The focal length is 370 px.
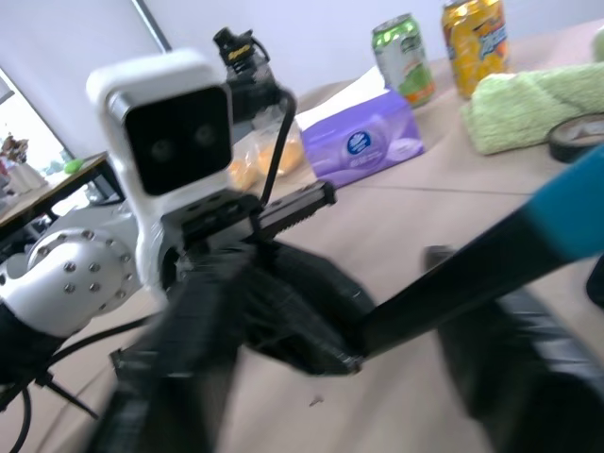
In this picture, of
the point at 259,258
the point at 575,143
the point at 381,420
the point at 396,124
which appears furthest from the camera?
the point at 396,124

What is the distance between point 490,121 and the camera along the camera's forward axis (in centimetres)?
32.1

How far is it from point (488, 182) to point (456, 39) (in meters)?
0.19

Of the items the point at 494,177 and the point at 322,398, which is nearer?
the point at 322,398

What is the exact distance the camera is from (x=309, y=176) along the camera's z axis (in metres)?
0.46

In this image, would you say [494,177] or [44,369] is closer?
[44,369]

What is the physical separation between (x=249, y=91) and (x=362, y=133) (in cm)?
23.5

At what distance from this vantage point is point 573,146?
0.27 metres

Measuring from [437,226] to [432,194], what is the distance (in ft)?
0.15

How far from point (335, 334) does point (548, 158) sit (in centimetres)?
27.7

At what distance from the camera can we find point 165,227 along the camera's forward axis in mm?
153

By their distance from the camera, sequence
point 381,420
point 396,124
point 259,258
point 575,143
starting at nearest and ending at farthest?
point 259,258 → point 381,420 → point 575,143 → point 396,124

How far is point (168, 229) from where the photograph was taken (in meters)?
0.15

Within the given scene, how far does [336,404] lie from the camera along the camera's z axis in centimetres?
20.5

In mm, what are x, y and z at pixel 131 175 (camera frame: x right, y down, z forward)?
(-63, -20, 142)

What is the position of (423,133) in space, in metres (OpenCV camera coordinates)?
(0.141, -0.106, 0.417)

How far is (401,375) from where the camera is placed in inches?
7.90

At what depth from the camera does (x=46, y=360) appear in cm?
21.8

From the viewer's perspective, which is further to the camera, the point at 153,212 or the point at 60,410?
the point at 60,410

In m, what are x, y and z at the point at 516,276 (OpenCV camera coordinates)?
(0.034, 0.008, 0.058)

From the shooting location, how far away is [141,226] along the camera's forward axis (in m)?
0.16

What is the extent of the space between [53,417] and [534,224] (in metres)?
0.39

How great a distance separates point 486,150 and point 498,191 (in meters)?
0.06
